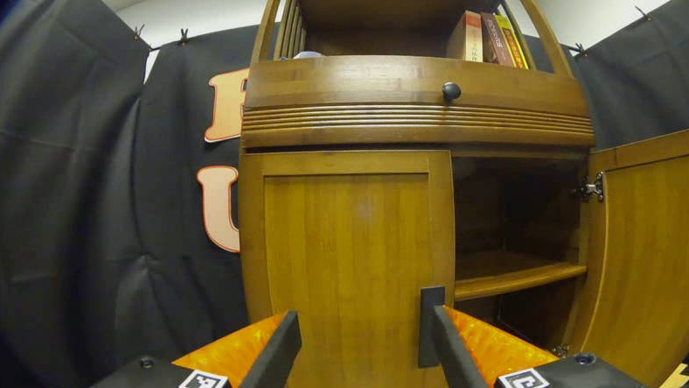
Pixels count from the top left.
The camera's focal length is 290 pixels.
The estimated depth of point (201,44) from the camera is 103.2 centimeters.
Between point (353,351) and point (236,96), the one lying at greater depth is point (236,96).
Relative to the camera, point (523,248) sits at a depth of 57.0 centimeters.
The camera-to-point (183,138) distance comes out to 95.0 centimeters.
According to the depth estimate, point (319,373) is 34.9 centimeters from the camera.
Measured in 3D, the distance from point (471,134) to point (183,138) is 102.0 centimeters.
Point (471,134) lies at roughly 35.4 centimeters from the camera.
